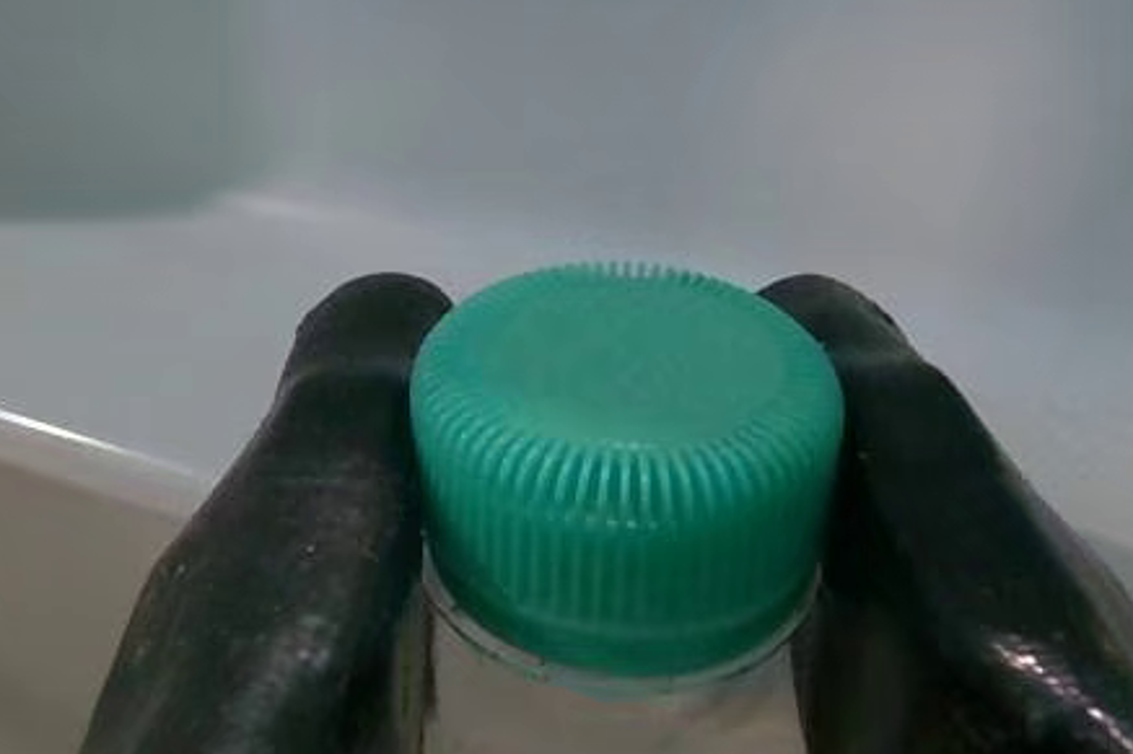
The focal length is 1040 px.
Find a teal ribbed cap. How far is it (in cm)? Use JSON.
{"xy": [631, 426], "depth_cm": 6.5}
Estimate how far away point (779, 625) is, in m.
0.07
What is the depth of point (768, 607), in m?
0.07
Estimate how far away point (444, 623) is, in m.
0.07
